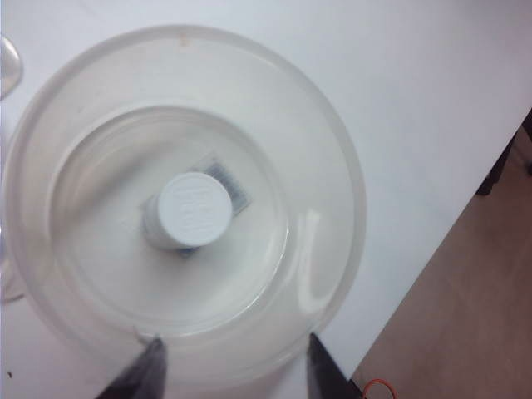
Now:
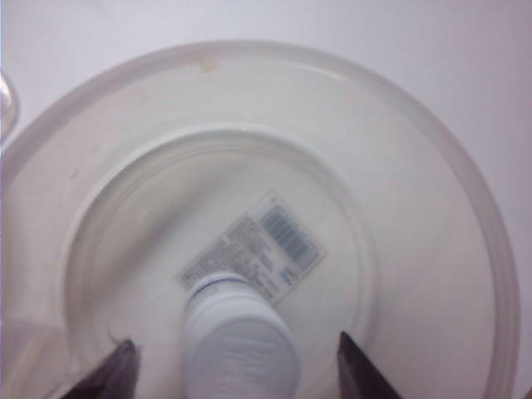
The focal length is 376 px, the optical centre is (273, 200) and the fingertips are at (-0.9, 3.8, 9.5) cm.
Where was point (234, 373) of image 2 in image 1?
[191, 211]
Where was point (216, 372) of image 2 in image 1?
[178, 214]
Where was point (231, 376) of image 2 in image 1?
[189, 214]
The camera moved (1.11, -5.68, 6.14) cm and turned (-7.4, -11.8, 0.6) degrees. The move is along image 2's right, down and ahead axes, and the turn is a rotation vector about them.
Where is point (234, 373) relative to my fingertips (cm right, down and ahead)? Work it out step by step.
Match in image 1: (191, 211)
Lens distortion: small
Without the rotation = (191, 211) rotated by (7.4, 11.8, -0.6) degrees = (269, 163)
Parallax in y = 163 - 373 = -210 px
Pixels from centre = 163 - 200 = -37 px
Depth = (focal length * move down - pixels from centre * move ahead) / parallax = (376 * (-5.68) - (-37) * 6.14) / (-210) = (-2135.68 - (-227.18)) / (-210) = -1908.5 / (-210) = 9.1 cm
Right of the camera = (x - centre x) * depth / focal length = (234 - 273) * 9.1 / 376 = -0.9 cm
Down from the camera = (y - centre y) * depth / focal length = (373 - 200) * 9.1 / 376 = 4.2 cm
From the fingertips = (right, down, depth) - fingertips = (-0.9, 4.2, 9.1) - (-0.9, 3.8, 9.5) = (0.0, 0.4, -0.4) cm
Between the fingers? yes
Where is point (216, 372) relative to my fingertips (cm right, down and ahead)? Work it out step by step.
Match in image 1: (178, 214)
Lens distortion: small
Without the rotation = (178, 214) rotated by (7.4, 11.8, -0.6) degrees = (257, 166)
Parallax in y = 166 - 372 = -206 px
Pixels from centre = 166 - 200 = -34 px
Depth = (focal length * move down - pixels from centre * move ahead) / parallax = (376 * (-5.68) - (-34) * 6.14) / (-206) = (-2135.68 - (-208.76)) / (-206) = -1926.92 / (-206) = 9.4 cm
Right of the camera = (x - centre x) * depth / focal length = (216 - 273) * 9.4 / 376 = -1.4 cm
Down from the camera = (y - centre y) * depth / focal length = (372 - 200) * 9.4 / 376 = 4.3 cm
From the fingertips = (right, down, depth) - fingertips = (-1.4, 4.3, 9.4) - (-0.9, 3.8, 9.5) = (-0.5, 0.5, -0.1) cm
Between the fingers? yes
